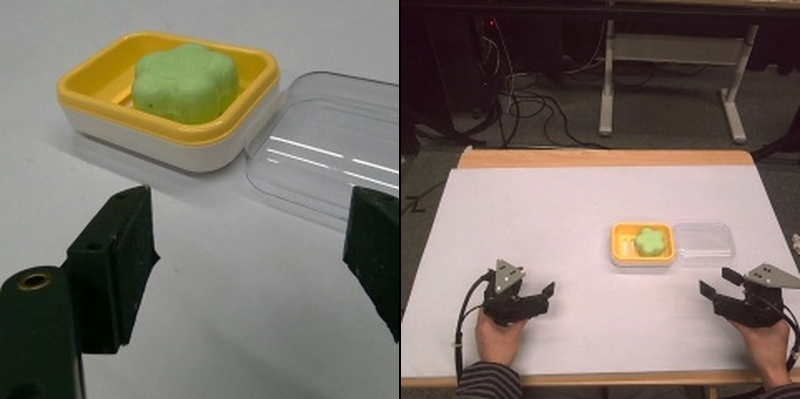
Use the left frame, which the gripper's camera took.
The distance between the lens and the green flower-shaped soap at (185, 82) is 200 millimeters.
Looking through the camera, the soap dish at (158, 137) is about 195 millimeters away.
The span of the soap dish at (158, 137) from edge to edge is 134 millimeters.
